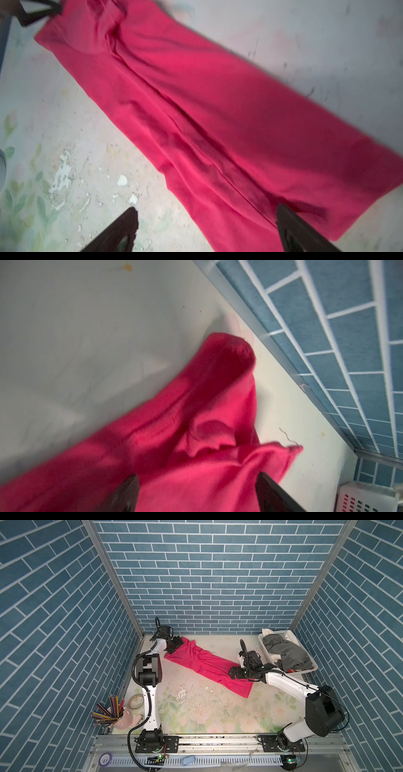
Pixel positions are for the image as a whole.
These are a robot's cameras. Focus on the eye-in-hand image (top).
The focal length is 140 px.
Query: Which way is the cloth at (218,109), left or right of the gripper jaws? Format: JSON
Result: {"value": "right"}
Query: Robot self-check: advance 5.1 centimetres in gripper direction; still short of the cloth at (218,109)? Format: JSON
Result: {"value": true}
